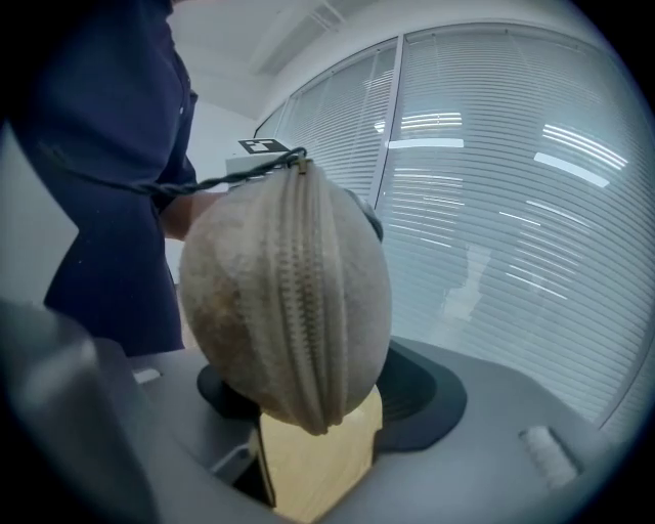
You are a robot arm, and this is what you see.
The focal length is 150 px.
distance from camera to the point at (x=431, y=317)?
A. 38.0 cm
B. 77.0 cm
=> A
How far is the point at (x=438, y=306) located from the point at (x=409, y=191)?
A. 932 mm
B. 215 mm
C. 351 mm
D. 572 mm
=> C
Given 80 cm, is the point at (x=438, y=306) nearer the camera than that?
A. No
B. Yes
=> B
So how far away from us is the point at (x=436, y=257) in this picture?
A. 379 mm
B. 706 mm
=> A
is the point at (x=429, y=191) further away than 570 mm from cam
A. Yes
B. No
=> B
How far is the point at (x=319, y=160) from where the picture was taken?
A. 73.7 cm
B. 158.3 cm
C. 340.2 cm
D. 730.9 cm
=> A
